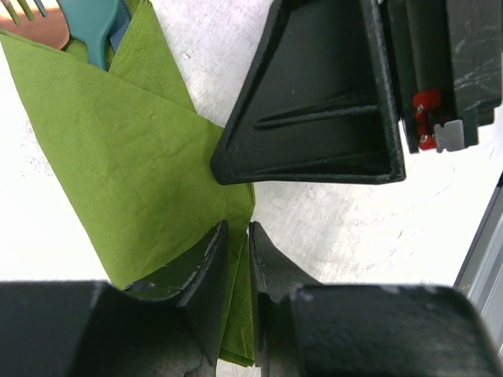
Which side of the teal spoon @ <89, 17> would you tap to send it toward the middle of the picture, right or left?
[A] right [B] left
B
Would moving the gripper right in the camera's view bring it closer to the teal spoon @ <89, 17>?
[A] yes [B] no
B
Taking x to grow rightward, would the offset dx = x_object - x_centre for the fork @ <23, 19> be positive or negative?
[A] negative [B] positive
A
